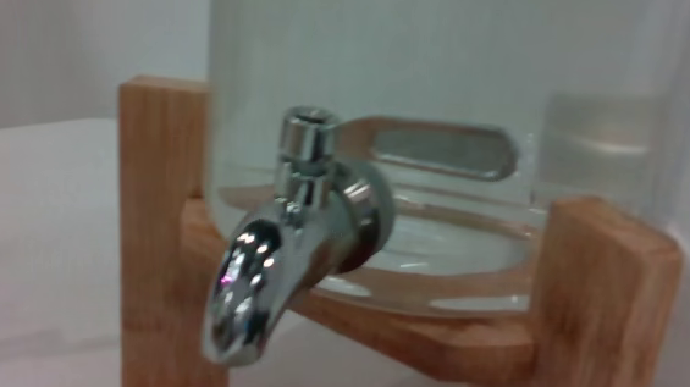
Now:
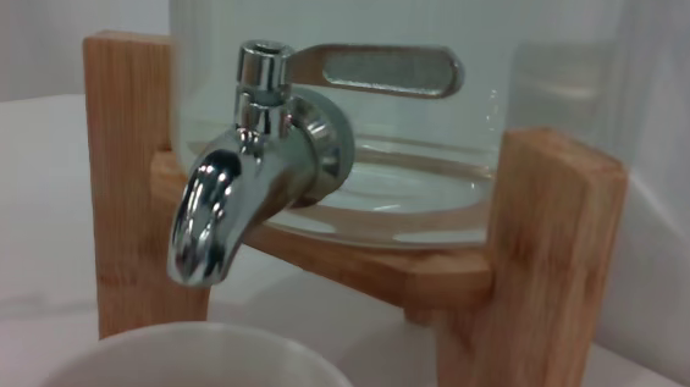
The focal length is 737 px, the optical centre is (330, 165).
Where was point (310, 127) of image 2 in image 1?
[349, 190]
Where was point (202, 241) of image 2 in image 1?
[240, 314]
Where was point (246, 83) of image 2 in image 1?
[288, 152]
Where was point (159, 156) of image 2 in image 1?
[189, 205]
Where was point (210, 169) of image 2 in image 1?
[251, 239]
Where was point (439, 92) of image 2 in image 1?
[492, 174]
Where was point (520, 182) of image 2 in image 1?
[568, 256]
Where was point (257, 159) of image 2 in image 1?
[297, 229]
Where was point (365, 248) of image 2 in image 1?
[402, 314]
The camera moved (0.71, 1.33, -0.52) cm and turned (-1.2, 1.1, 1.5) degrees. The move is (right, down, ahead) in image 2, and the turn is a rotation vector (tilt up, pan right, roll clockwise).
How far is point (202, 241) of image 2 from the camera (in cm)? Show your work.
In image 1: (240, 314)
Lens distortion: small
Without the rotation = (240, 314) rotated by (1.2, -1.1, -1.5) degrees = (230, 301)
Shift in y = 301 - 241 = 60 px
Pixels from centre = 301 - 165 = 136 px
Depth = (focal length × move down - pixels from centre × move ahead) / shift = (737 × 1.33 - 136 × (-0.52)) / 60 = (980.21 - (-70.72)) / 60 = 1050.93 / 60 = 17.5 cm
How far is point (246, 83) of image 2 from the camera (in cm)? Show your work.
In image 1: (288, 152)
Lens distortion: small
Without the rotation = (288, 152) rotated by (1.2, -1.1, -1.5) degrees = (273, 138)
Shift in y = 138 - 83 = 55 px
Pixels from centre = 138 - 165 = -27 px
Depth = (focal length × move down - pixels from centre × move ahead) / shift = (737 × 1.33 - (-27) × (-0.52)) / 55 = (980.21 - 14.04) / 55 = 966.17 / 55 = 17.6 cm
